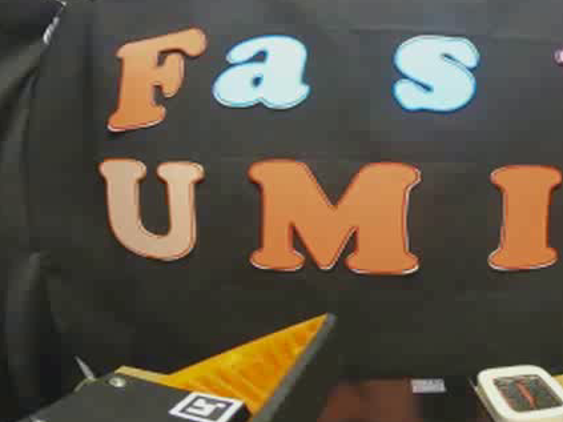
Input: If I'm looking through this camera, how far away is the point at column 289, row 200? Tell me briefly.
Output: In this image, the depth of the point at column 289, row 200 is roughly 37.2 inches.
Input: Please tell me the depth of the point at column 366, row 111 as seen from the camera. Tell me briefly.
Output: The point at column 366, row 111 has a depth from the camera of 35.6 inches.
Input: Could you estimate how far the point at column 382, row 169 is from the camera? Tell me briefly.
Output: In camera coordinates, the point at column 382, row 169 has a depth of 35.4 inches.
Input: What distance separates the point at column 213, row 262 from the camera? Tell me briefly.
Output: In this image, the depth of the point at column 213, row 262 is roughly 39.1 inches.
